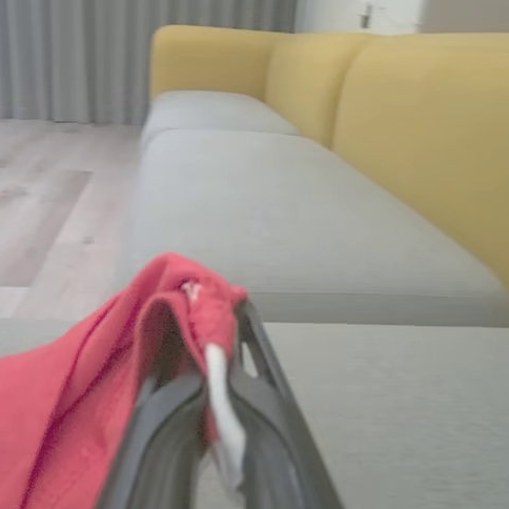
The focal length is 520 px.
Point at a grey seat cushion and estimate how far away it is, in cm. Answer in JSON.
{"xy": [251, 203], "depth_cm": 86.9}
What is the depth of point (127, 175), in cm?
242.0
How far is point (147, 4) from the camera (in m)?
3.45
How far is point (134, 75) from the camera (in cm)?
362.4
